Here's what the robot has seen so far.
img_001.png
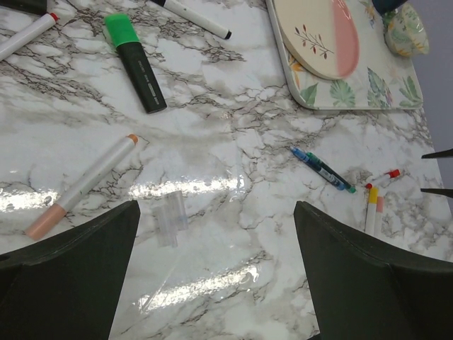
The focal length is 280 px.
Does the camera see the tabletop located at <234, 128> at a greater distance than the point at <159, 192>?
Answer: yep
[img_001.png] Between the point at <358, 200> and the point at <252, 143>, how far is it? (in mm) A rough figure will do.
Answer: Between the point at <252, 143> and the point at <358, 200>, the distance is 226 mm.
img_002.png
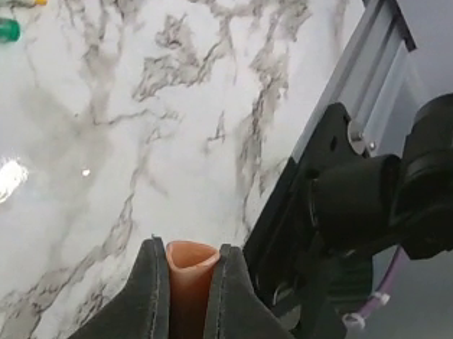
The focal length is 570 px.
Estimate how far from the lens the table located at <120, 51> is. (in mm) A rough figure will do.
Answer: The z-distance from the camera to the table located at <120, 51> is 295 mm.
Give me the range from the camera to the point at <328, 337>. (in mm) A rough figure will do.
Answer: The estimated depth of the point at <328, 337> from the camera is 400 mm.
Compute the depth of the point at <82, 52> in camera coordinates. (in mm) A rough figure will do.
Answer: Along the camera's viewing axis, the point at <82, 52> is 275 mm out.
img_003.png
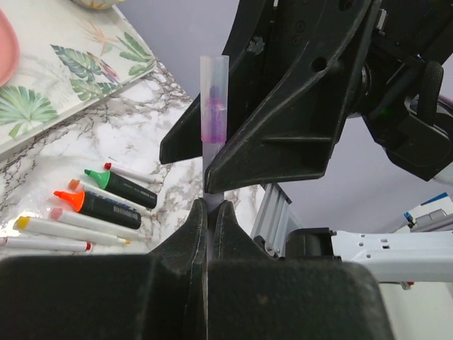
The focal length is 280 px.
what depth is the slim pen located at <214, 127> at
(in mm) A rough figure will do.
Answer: The slim pen located at <214, 127> lies at roughly 126 mm from the camera.
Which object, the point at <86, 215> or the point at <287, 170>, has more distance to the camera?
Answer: In terms of distance to the camera, between the point at <86, 215> and the point at <287, 170> the larger belongs to the point at <86, 215>.
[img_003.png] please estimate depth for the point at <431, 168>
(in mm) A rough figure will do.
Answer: The camera depth at the point at <431, 168> is 232 mm.
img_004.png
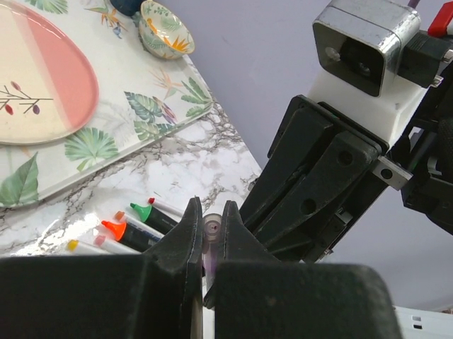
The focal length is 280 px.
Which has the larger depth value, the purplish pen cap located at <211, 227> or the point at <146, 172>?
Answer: Comparing how far the purplish pen cap located at <211, 227> and the point at <146, 172> are from the camera, the farther is the point at <146, 172>.
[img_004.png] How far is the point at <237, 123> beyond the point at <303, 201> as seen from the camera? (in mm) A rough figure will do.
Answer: Seen from the camera, the point at <237, 123> lies further off than the point at <303, 201> by about 541 mm.
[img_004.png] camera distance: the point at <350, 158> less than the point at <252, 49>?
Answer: yep
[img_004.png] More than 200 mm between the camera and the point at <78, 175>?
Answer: yep
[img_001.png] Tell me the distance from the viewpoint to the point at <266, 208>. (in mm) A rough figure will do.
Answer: The camera depth at the point at <266, 208> is 354 mm.
